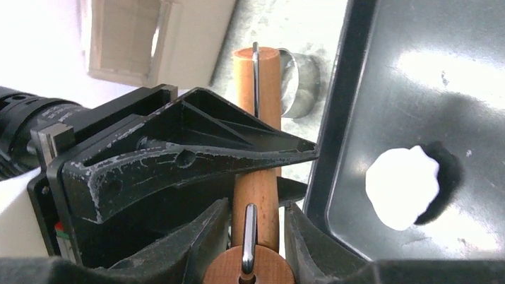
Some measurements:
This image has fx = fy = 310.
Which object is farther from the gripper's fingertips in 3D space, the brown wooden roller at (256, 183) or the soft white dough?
The soft white dough
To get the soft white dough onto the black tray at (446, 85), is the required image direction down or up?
Up
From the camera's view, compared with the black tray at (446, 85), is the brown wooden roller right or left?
Left
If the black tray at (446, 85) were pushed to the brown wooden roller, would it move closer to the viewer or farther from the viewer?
Closer
